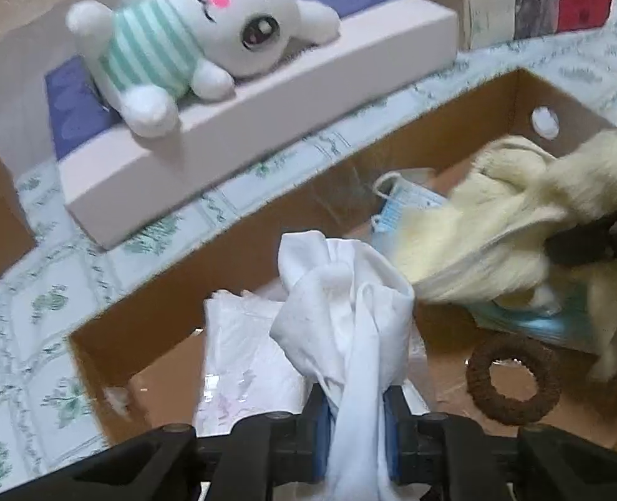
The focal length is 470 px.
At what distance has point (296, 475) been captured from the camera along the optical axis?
3.76 inches

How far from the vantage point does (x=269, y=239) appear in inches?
10.37

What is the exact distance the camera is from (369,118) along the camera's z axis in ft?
1.225

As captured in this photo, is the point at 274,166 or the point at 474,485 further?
the point at 274,166

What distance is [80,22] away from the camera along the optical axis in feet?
0.837

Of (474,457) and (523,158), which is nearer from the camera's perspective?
(474,457)

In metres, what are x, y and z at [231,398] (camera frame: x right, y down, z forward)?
(-0.038, 0.070, 0.214)

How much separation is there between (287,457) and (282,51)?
0.314m

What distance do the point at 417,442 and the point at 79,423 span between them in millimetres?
244

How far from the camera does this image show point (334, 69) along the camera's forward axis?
34.6 cm

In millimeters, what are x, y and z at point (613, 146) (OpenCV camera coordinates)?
(123, -45, 158)

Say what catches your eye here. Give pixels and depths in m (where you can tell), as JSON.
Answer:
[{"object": "white bunny plush", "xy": [198, 31], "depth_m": 0.292}, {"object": "open cardboard box", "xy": [521, 93], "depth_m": 0.302}, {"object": "brown ring-shaped hair tie", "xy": [511, 380]}, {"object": "yellow towel", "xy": [502, 224], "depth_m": 0.196}, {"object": "bunched white cloth", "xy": [347, 312], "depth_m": 0.144}, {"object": "flat white box", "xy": [260, 93], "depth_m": 0.329}]

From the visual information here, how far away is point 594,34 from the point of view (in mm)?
427

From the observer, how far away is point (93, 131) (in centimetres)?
34.1

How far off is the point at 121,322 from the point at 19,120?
1.447 feet

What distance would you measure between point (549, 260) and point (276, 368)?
139mm

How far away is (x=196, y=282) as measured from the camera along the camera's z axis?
0.252 m

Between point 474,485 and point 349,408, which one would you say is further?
point 349,408
